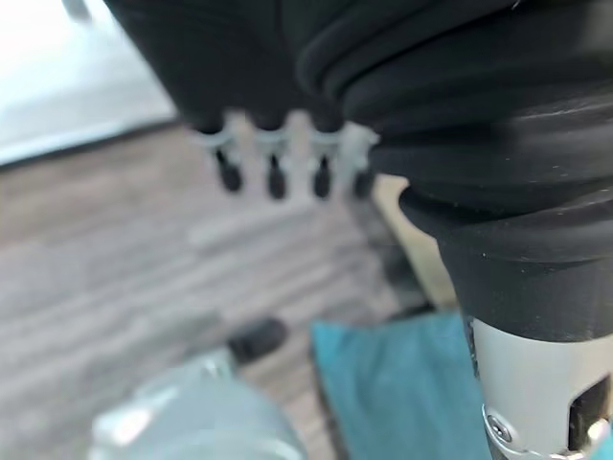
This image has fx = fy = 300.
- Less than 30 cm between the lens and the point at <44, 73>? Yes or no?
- No.
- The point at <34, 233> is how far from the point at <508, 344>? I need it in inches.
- About 32.6 in apart.
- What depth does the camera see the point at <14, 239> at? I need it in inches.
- About 23.9 in.
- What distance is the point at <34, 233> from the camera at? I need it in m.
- Estimated at 0.619 m.
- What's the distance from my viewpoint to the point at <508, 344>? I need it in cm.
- It's 9.1 cm away.
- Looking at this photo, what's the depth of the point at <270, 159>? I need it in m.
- Around 0.144 m.
